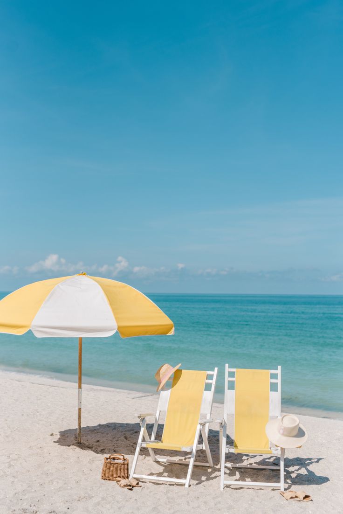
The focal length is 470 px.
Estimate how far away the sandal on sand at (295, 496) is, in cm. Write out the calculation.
Edge pixels: (280, 494), (311, 496)
Actual size: about 27.1 cm
Size in pixels = sqrt((311 - 280)^2 + (496 - 494)^2) = 31 px
Distance from the camera = focal length * actual size / size in pixels = 470 * 27.1 / 31 = 410.9 cm
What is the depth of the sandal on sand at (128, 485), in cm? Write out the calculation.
Edge pixels: (117, 484), (139, 483)
Actual size: about 20.3 cm
Size in pixels = sqrt((139 - 117)^2 + (484 - 483)^2) = 22 px
Distance from the camera = focal length * actual size / size in pixels = 470 * 20.3 / 22 = 433.7 cm
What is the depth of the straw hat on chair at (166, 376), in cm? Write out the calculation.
Edge pixels: (180, 363), (157, 391)
Actual size: about 39.3 cm
Size in pixels = sqrt((180 - 157)^2 + (391 - 363)^2) = 36 px
Distance from the camera = focal length * actual size / size in pixels = 470 * 39.3 / 36 = 513.1 cm
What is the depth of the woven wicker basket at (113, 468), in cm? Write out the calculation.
Edge pixels: (102, 468), (128, 468)
Actual size: about 25.7 cm
Size in pixels = 128 - 102 = 26 px
Distance from the camera = focal length * actual size / size in pixels = 470 * 25.7 / 26 = 464.6 cm
